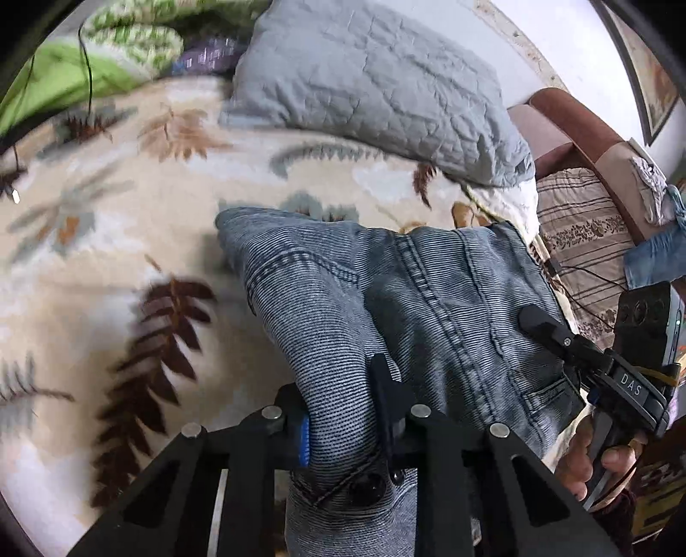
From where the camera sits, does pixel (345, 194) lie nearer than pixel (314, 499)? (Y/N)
N.
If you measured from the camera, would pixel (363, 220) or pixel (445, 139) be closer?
pixel (363, 220)
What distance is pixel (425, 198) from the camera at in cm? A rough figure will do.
39
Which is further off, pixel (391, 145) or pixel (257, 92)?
pixel (391, 145)
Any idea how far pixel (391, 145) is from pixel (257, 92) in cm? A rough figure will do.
24
